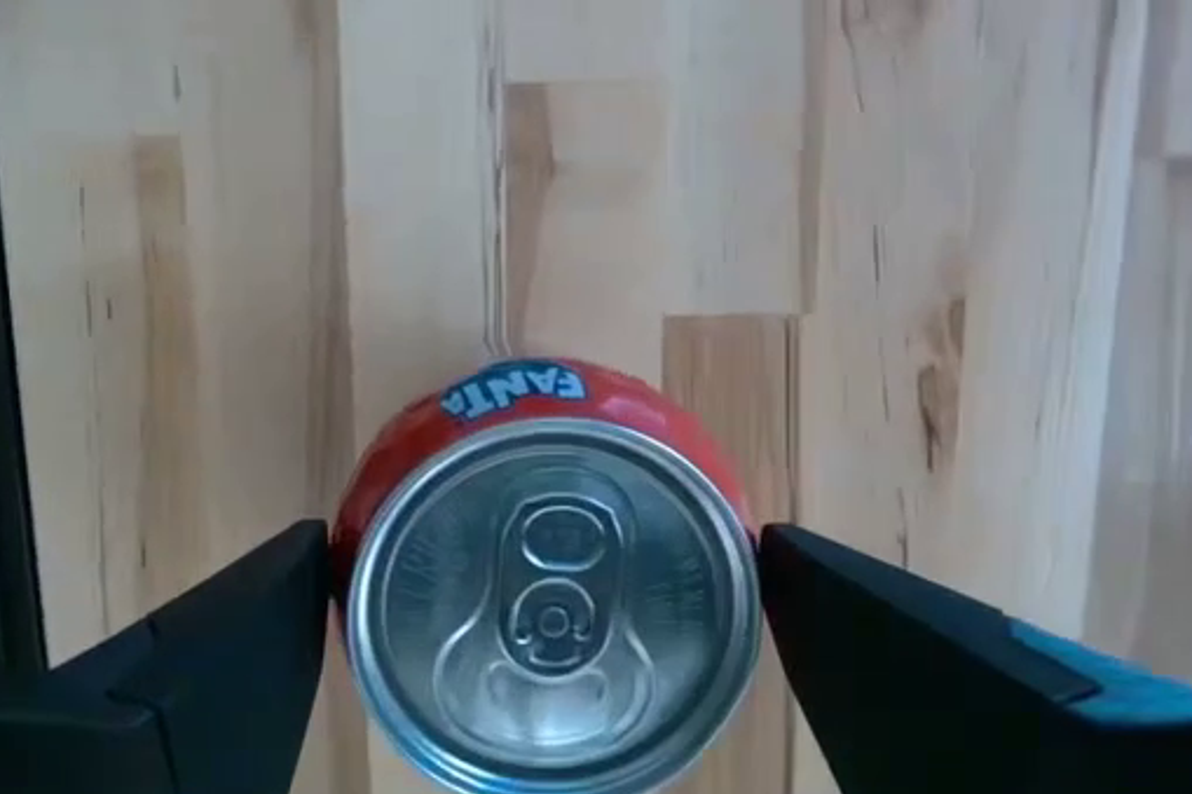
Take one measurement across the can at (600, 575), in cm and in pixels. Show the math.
Actual span ≈ 5.4 cm
Edge pixels: (346, 619), (752, 549)
Span in the image = sqrt((752 - 346)^2 + (619 - 549)^2) = 412 px
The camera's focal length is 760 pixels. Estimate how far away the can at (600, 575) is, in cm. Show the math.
Distance = focal length * actual span / span in the image = 760 * 5.4 / 412 = 10.0 cm
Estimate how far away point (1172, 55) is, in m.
0.206
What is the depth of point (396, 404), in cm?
21.6
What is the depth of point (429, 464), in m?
0.098
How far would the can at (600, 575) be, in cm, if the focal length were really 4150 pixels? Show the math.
Distance = focal length * actual span / span in the image = 4150 * 5.4 / 412 = 54.4 cm
